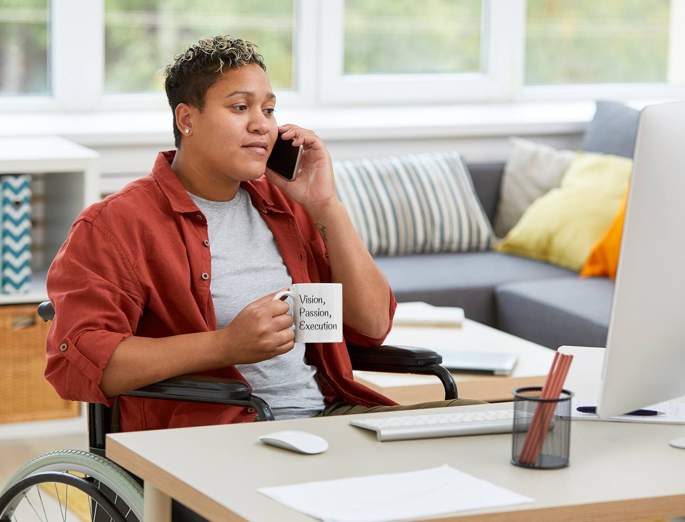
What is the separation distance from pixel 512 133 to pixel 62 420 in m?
2.82

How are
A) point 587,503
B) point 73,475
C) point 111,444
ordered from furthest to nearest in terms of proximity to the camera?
1. point 73,475
2. point 111,444
3. point 587,503

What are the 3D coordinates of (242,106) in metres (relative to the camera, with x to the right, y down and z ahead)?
(-0.18, -0.28, 2.98)

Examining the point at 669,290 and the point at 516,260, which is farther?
the point at 516,260

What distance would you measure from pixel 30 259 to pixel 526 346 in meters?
1.85

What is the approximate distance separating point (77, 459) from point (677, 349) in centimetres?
92

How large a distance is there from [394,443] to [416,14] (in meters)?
5.76

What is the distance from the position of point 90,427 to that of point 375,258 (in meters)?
3.77

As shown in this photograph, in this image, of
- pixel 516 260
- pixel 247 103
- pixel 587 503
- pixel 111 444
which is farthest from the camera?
pixel 516 260

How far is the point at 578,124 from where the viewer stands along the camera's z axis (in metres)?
7.48

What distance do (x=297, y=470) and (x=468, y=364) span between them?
204cm

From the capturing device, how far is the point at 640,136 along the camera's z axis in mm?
1791

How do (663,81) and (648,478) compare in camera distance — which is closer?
(648,478)

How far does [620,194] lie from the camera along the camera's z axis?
6295 millimetres

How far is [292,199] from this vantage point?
3283 millimetres

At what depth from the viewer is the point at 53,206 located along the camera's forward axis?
5793 mm

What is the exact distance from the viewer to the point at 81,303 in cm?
258

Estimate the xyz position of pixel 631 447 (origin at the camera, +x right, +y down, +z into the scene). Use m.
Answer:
(0.37, 0.24, 2.06)

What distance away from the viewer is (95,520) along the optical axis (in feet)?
8.21

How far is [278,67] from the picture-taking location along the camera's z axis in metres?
7.29

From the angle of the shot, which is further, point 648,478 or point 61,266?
point 61,266

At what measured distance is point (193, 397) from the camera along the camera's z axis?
100 inches

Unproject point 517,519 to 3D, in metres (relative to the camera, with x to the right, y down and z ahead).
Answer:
(0.18, 0.27, 1.67)
